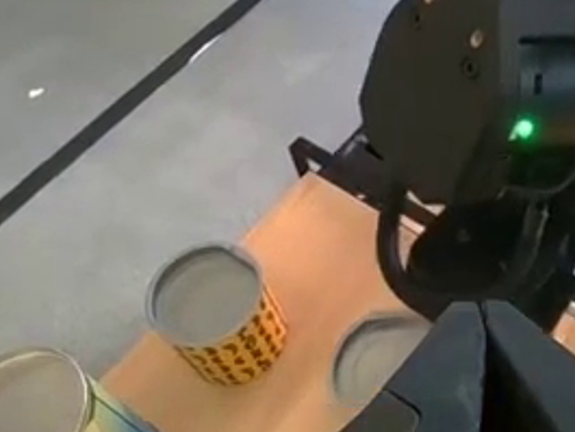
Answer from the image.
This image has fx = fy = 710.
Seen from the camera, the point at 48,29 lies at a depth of 236.6 cm.
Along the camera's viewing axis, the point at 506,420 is 8.2 cm out.
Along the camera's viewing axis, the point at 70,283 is 176.6 cm out.
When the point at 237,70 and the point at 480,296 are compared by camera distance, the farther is the point at 237,70.
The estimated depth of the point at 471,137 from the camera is 20.7 cm.
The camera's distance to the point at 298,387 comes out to 41.3 cm.
